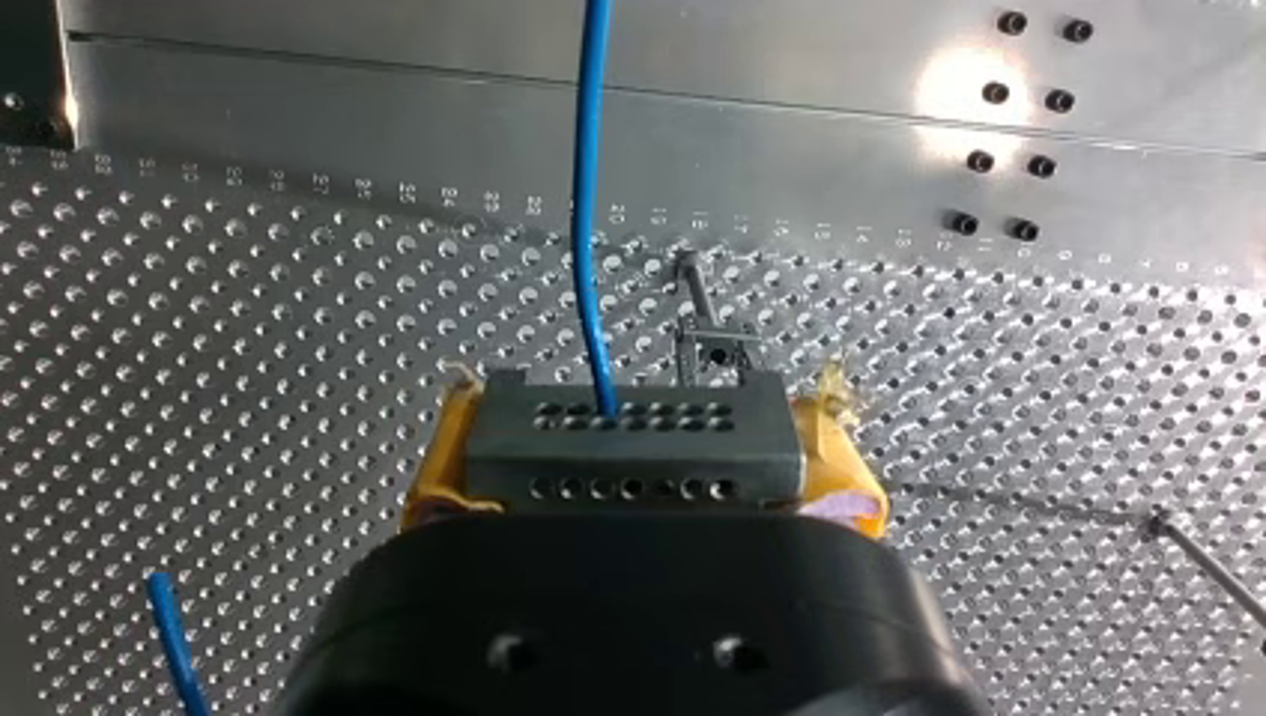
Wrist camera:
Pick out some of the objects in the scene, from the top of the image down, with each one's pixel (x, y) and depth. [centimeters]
black screw: [1058, 99]; 40.9 cm
black screw: [1040, 165]; 42.0 cm
black screw: [959, 222]; 43.1 cm
black metal rod: [688, 267]; 43.5 cm
black metal rod: [1237, 589]; 43.8 cm

